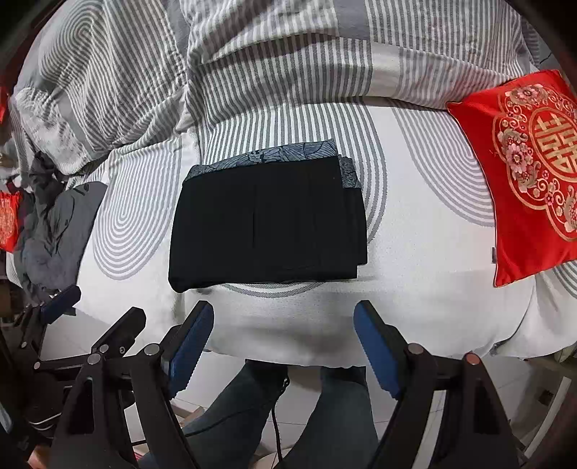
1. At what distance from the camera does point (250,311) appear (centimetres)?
36.1
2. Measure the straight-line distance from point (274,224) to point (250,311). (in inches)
6.4
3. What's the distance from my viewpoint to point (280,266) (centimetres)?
28.4
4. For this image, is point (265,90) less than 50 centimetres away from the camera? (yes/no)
yes
